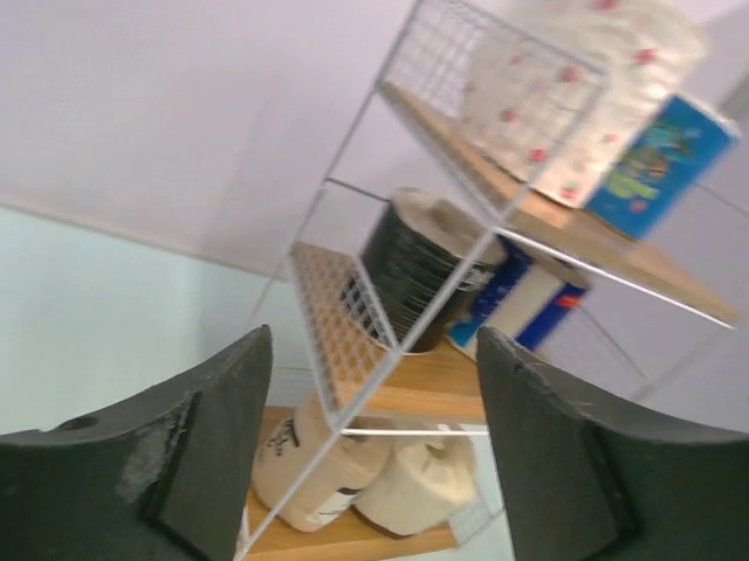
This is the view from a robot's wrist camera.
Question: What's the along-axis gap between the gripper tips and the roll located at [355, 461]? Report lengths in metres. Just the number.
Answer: 0.060

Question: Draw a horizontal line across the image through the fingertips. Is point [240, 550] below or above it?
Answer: below

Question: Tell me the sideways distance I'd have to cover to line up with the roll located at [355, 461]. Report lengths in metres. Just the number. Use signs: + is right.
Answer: -0.019

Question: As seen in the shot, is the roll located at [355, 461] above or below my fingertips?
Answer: below

